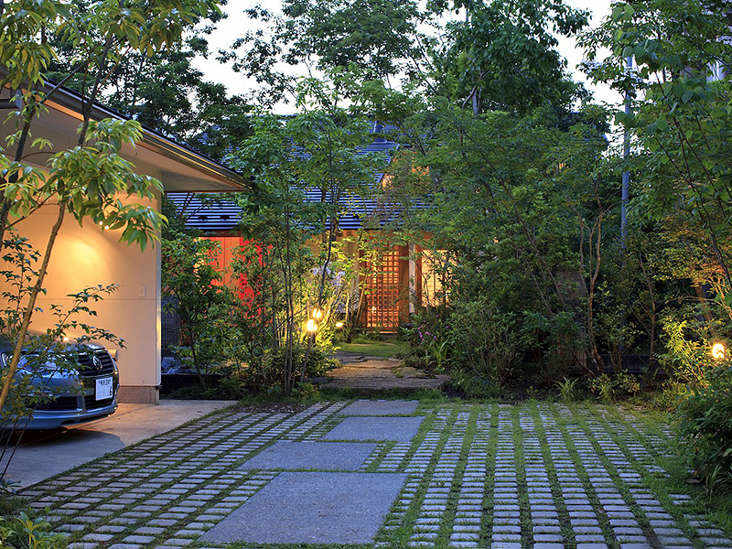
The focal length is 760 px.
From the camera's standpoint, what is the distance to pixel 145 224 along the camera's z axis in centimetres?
329

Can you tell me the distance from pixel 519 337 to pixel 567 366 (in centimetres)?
74

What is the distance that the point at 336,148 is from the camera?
30.3 ft

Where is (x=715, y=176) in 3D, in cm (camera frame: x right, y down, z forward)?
(209, -59, 458)

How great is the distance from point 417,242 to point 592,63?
4.64m

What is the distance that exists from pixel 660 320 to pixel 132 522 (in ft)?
21.5

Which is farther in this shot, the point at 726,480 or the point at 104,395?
the point at 104,395

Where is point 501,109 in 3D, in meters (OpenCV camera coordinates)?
(2.91, -3.54, 16.41)

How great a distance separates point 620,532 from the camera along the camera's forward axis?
13.8 feet

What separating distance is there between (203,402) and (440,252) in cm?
434

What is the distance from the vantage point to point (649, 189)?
18.1 feet

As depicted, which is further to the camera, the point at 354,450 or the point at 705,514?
the point at 354,450

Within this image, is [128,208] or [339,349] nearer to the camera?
[128,208]

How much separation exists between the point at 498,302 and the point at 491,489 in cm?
531

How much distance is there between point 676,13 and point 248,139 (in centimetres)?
551

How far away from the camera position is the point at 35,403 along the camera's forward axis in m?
4.60

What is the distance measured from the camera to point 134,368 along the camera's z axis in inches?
359

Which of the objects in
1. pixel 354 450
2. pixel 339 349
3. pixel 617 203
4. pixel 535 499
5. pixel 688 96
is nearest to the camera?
pixel 688 96

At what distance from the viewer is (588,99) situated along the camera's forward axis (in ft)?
59.3

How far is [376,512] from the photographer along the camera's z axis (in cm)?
469

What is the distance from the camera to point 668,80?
456 cm

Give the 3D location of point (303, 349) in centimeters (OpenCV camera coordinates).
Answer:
(-82, 98, 1004)

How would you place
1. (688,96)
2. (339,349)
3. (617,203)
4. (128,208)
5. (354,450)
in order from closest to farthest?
(128,208) < (688,96) < (354,450) < (617,203) < (339,349)
